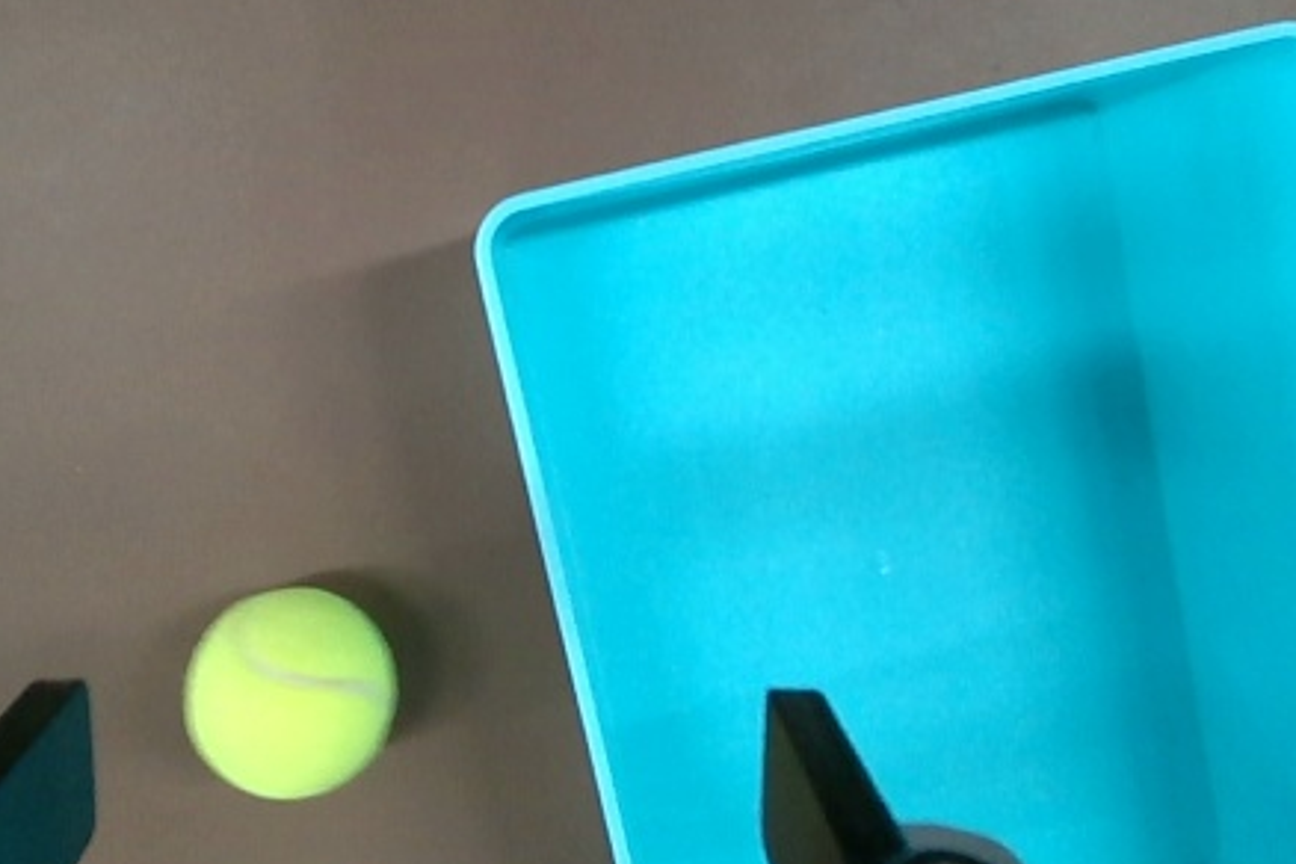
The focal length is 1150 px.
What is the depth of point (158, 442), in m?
0.40
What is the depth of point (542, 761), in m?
0.42
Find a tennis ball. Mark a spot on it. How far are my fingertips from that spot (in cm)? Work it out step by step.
Where the fingertips would meet: pixel (437, 714), depth ~ 16.4 cm
Tennis ball: pixel (288, 696), depth ~ 36.3 cm
Forward = object depth - fingertip depth = 36.3 - 16.4 = 19.9 cm
Right of the fingertips ~ -6.1 cm
Down from the fingertips ~ 6.7 cm
Total distance = sqrt(forward**2 + right**2 + down**2) = sqrt(19.9**2 + (-6.1)**2 + 6.7**2) = 21.9 cm
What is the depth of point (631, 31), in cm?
39.8
